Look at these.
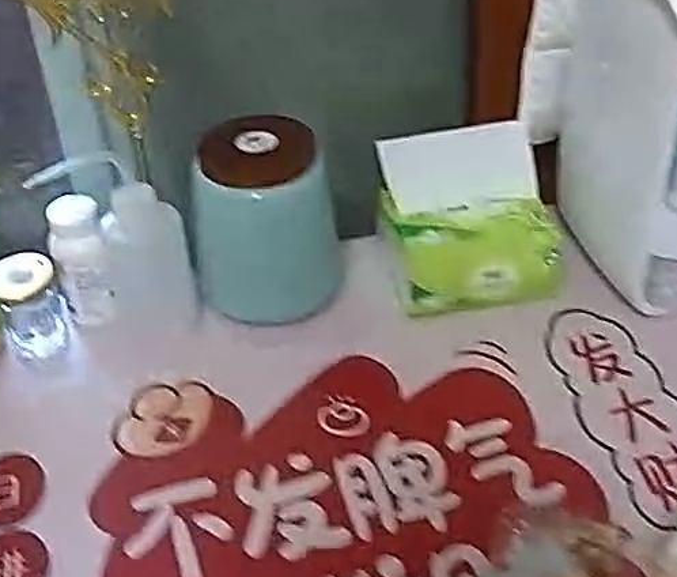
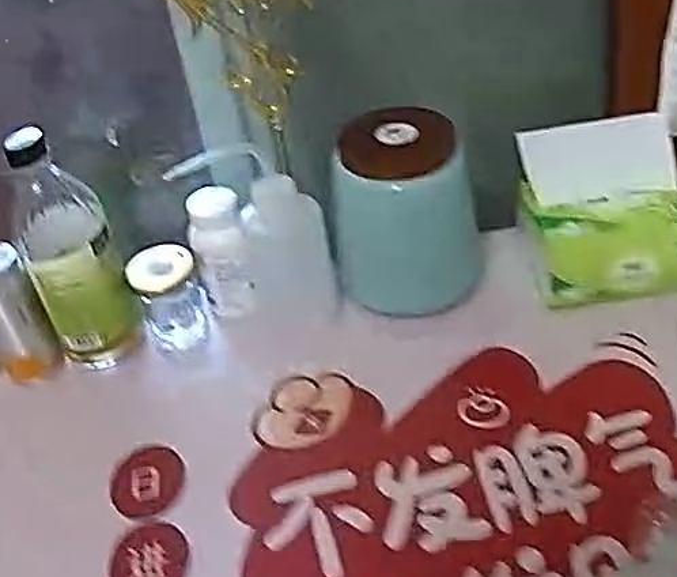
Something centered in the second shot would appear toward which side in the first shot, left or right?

left

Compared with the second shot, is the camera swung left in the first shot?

no

